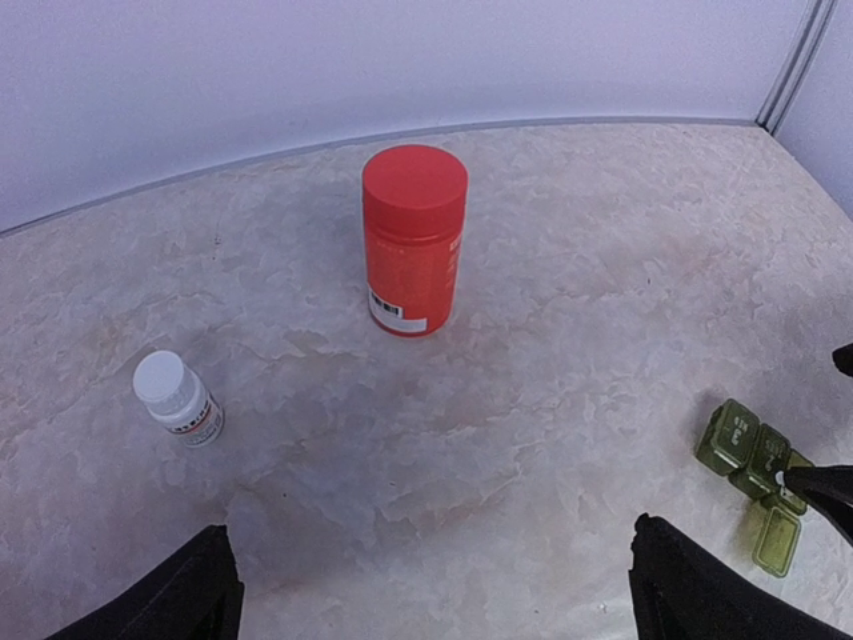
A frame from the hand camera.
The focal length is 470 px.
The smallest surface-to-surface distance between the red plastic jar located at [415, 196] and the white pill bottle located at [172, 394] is 103 mm.
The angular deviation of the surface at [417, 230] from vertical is 0°.
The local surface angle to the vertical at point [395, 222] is 0°.
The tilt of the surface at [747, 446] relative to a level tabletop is 4°.
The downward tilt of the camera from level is 55°.
